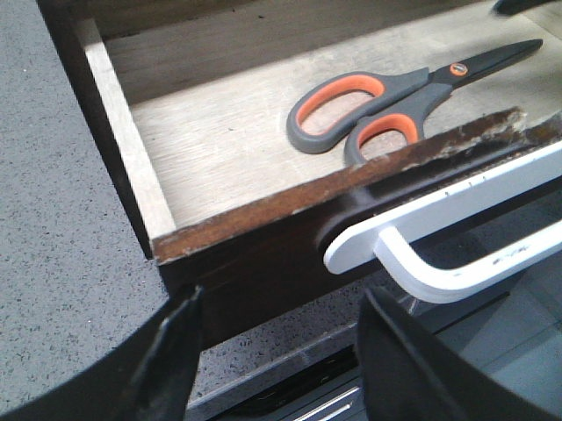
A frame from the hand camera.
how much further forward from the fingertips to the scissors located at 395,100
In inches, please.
6.8
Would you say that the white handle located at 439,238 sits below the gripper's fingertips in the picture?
Nope
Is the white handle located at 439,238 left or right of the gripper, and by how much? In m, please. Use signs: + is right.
0.070
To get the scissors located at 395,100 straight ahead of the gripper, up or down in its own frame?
up
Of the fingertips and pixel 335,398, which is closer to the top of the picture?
The fingertips
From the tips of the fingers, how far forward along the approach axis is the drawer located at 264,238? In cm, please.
2.2
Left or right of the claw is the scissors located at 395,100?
right
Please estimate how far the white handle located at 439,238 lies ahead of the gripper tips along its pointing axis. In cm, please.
7.1
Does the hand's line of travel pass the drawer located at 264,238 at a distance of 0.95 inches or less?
Yep
